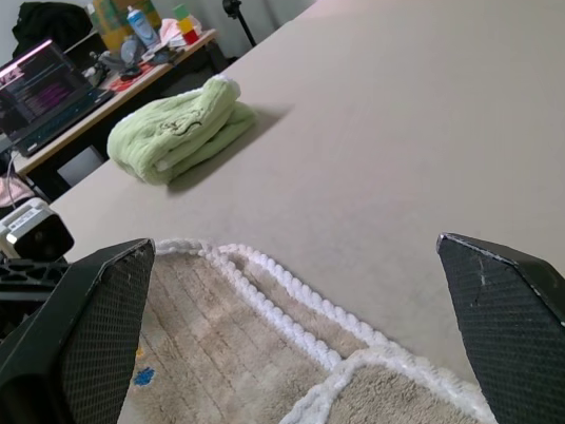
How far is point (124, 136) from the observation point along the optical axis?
46.9cm

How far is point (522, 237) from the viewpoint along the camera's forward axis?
0.21 meters

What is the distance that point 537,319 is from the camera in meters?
0.07

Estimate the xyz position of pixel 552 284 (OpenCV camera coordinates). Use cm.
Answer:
(4.5, 1.2, 7.1)

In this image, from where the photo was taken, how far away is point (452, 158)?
0.28 m

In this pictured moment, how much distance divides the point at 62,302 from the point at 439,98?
0.34 meters

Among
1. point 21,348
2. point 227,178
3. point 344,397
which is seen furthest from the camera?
point 227,178

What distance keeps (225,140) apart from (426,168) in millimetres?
251

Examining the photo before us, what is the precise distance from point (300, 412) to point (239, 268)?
0.385 feet

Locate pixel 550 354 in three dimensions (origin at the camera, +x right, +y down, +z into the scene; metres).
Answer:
(0.041, 0.022, 0.066)

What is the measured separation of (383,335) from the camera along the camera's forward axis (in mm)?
200

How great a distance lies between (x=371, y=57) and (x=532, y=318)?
1.477 feet

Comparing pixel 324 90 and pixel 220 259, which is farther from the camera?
pixel 324 90

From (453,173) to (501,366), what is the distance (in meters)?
0.21

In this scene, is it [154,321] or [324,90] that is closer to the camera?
[154,321]

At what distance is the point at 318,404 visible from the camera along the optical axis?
187mm

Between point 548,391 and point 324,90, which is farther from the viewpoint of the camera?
point 324,90

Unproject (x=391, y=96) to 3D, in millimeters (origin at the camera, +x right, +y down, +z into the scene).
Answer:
(98, -104, 384)

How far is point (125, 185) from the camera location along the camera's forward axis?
530 millimetres

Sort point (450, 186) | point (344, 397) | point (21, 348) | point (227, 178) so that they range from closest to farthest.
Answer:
point (21, 348) < point (344, 397) < point (450, 186) < point (227, 178)

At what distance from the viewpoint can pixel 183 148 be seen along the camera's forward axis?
43.9 cm

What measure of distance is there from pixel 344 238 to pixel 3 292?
0.709 feet

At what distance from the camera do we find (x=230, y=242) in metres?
0.32
